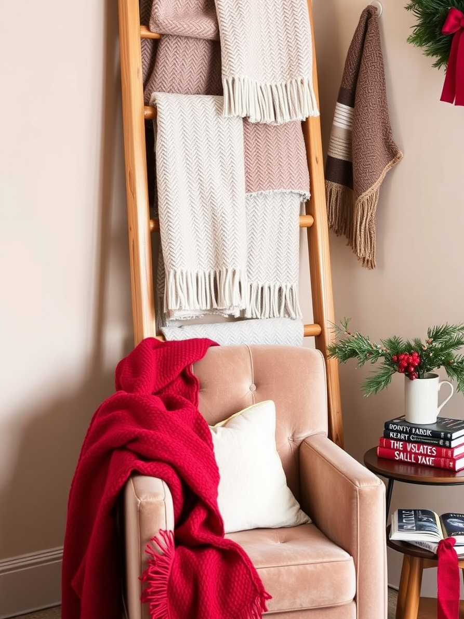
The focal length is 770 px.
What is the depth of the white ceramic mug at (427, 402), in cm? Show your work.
Edges: (429, 373), (429, 424)
Actual span ~ 12.3 cm
Apparent span = 424 - 373 = 51 px
Distance = focal length * actual span / apparent span = 770 * 12.3 / 51 = 185.7 cm
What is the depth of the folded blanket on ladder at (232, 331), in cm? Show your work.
Edges: (161, 331), (304, 332)
Actual span ~ 38.7 cm
Apparent span = sqrt((304 - 161)**2 + (332 - 331)**2) = 143 px
Distance = focal length * actual span / apparent span = 770 * 38.7 / 143 = 208.4 cm
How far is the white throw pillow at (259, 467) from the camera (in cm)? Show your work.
Edges: (252, 404), (289, 527)
Actual span ~ 28.8 cm
Apparent span = sqrt((289 - 252)**2 + (527 - 404)**2) = 128 px
Distance = focal length * actual span / apparent span = 770 * 28.8 / 128 = 173.2 cm
